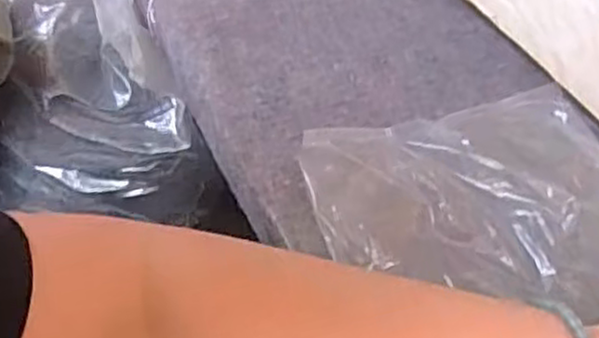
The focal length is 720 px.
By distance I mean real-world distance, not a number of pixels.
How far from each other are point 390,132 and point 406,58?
0.366 feet

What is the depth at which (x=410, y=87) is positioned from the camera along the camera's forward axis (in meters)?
0.57

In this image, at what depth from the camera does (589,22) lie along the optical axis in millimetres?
644

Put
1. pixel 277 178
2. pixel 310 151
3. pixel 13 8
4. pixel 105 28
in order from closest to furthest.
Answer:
pixel 310 151
pixel 277 178
pixel 105 28
pixel 13 8

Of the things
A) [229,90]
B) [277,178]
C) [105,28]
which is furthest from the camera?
[105,28]

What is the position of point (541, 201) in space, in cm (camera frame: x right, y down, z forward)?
(15.2, 2.0, 48.4)

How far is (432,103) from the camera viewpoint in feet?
1.84

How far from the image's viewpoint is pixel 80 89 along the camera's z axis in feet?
2.17

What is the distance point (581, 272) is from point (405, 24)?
25.8cm

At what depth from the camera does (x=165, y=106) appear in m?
0.68

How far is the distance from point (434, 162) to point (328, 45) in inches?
6.01

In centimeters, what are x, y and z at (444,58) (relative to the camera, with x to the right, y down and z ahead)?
(11.6, -9.1, 59.8)

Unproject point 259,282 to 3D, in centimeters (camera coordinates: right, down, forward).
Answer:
(-1.7, 4.5, 29.2)

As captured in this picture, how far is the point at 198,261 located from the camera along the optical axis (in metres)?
0.29

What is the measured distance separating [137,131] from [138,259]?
0.41 m

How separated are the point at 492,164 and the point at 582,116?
0.11m

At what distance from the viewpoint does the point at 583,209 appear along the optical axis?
0.48 meters

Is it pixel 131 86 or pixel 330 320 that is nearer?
pixel 330 320

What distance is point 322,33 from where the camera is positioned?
1.977 ft

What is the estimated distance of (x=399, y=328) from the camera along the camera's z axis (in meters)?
0.30

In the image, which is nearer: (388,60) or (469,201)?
(469,201)

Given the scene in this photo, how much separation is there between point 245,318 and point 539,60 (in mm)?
396

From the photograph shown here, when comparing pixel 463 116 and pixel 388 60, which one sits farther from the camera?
pixel 388 60
